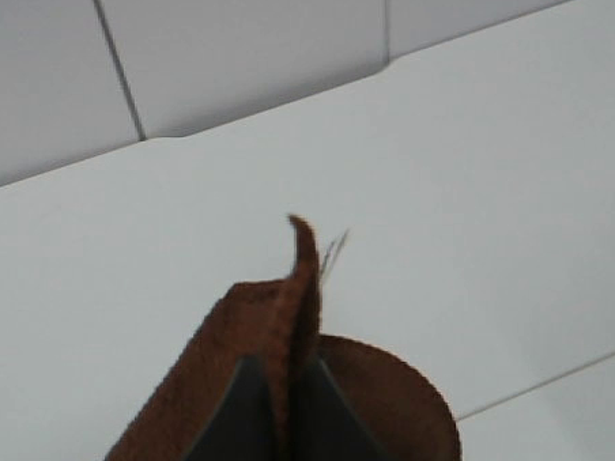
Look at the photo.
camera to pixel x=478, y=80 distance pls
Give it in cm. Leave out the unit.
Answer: 100.3
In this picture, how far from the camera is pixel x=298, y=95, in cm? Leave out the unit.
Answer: 103.3
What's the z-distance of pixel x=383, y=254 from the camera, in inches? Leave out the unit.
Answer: 30.7
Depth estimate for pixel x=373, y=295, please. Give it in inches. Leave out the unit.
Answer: 29.2
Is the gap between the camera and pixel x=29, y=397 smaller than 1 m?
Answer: yes
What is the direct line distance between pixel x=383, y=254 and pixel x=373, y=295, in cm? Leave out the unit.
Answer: 6.0
